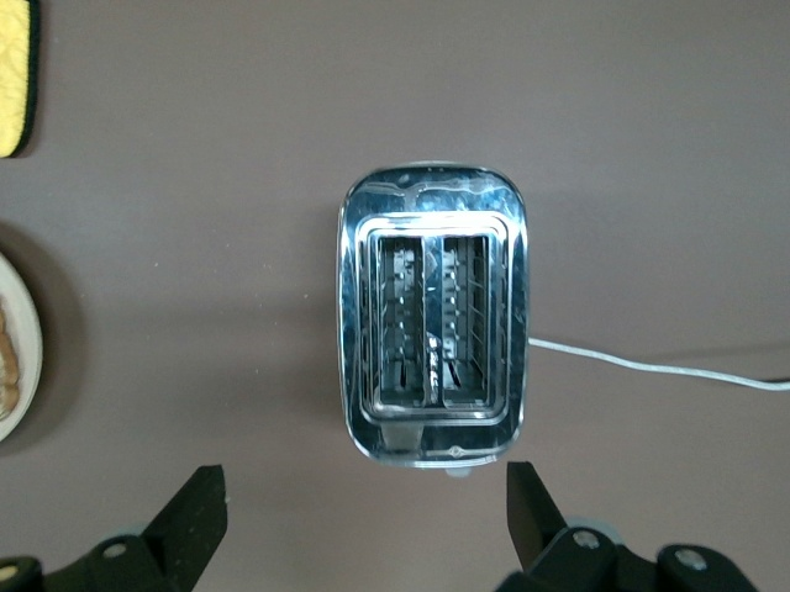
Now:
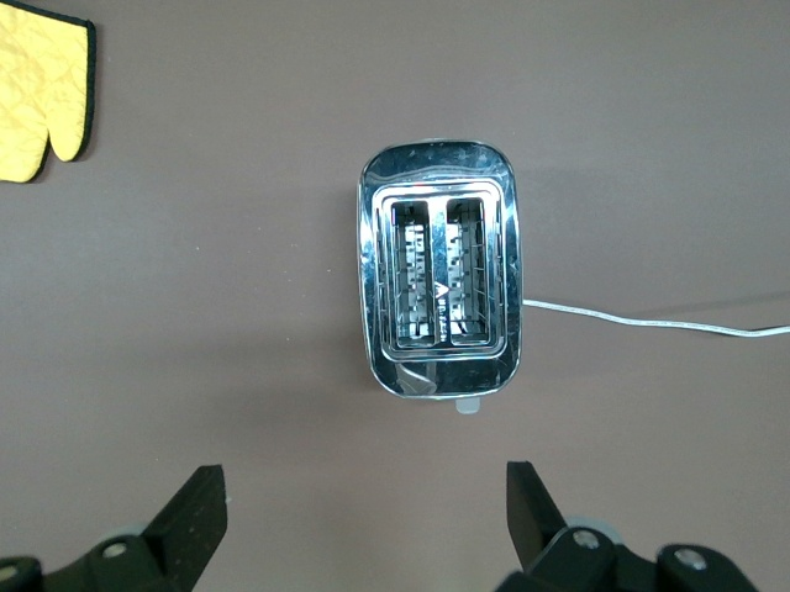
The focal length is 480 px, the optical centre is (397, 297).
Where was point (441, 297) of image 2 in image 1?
[433, 350]
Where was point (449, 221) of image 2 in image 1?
[445, 254]
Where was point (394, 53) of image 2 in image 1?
[389, 52]
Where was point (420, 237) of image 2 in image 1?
[410, 267]
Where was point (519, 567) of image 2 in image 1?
on the gripper
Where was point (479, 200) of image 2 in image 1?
[483, 236]
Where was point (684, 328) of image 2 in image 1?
[697, 376]
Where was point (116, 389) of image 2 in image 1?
[58, 419]
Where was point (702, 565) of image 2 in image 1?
on the gripper
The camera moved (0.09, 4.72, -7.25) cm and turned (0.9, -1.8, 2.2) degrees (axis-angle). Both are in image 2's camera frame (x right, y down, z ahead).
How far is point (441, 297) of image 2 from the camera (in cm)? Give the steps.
Same point in image 1: (433, 350)
Lens distortion: small
With the camera's turn undone = (433, 350) rotated by (-0.9, 1.8, -2.2) degrees = (450, 356)
Disparity in y = 356 - 297 = 59 px
Pixels from centre = 356 - 297 = 59 px
Depth = (focal length * move down - pixels from centre * move ahead) / disparity = (480 * 4.72 - 59 * (-7.25)) / 59 = (2265.6 - (-427.75)) / 59 = 2693.35 / 59 = 45.6 cm
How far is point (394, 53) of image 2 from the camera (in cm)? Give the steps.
Same point in image 1: (389, 52)
Lens distortion: small
With the camera's turn undone = (389, 52) rotated by (-0.9, 1.8, -2.2) degrees = (395, 62)
Disparity in y = 62 - 53 = 9 px, too small to triangulate
Depth by eye ~ 61.1 cm
